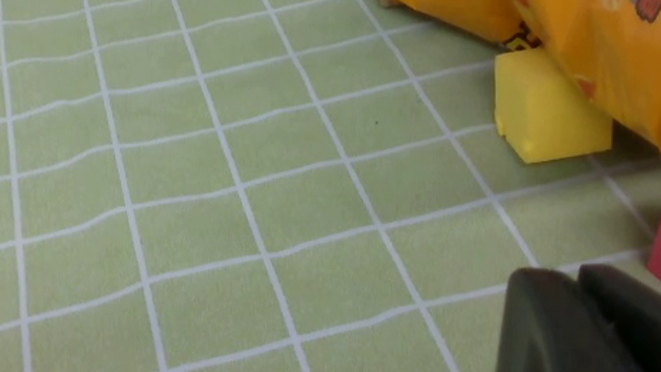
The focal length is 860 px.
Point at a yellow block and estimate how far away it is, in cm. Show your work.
Position in the image: (549, 106)
Edge pixels: (541, 49), (559, 159)
Span in the image = sqrt((559 - 541)**2 + (159 - 49)**2) = 111 px
Actual span ~ 4.7 cm
Depth = focal length * actual span / span in the image = 860 * 4.7 / 111 = 36.4 cm
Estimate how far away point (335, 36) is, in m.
0.453
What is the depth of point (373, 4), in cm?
47.0
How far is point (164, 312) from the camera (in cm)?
33.3
